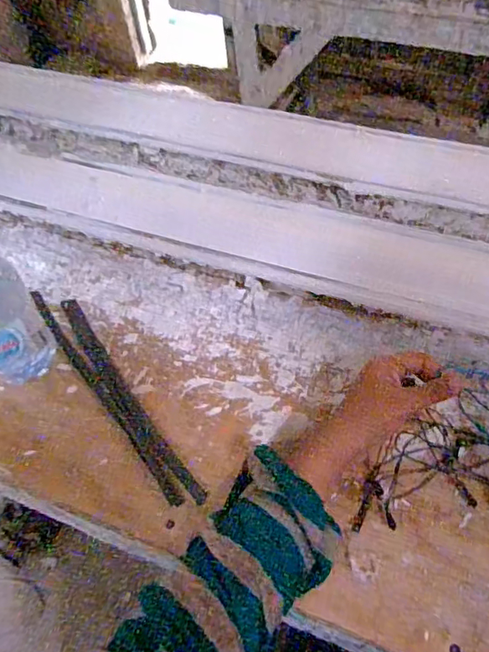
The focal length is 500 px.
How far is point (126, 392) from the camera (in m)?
0.496
